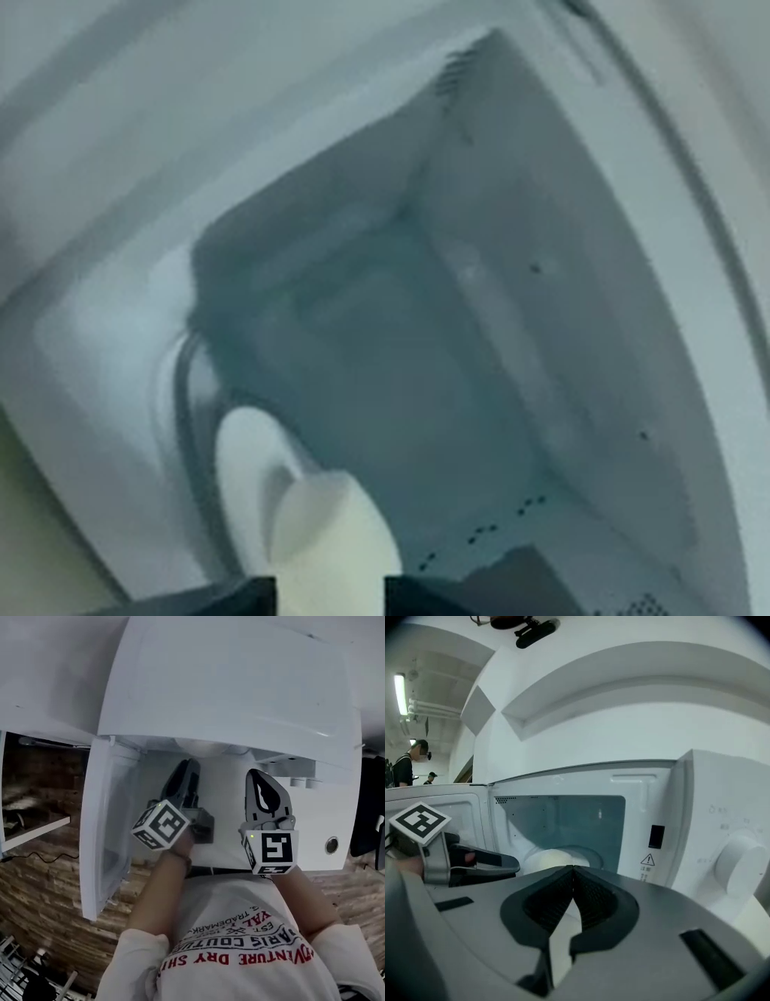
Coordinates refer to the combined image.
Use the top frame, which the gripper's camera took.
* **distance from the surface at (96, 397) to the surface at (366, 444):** 270 mm.
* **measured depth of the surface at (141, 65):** 71 mm.
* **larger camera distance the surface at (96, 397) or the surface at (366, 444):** The surface at (366, 444).
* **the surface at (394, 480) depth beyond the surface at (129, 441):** 238 mm.
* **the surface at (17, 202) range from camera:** 75 mm.
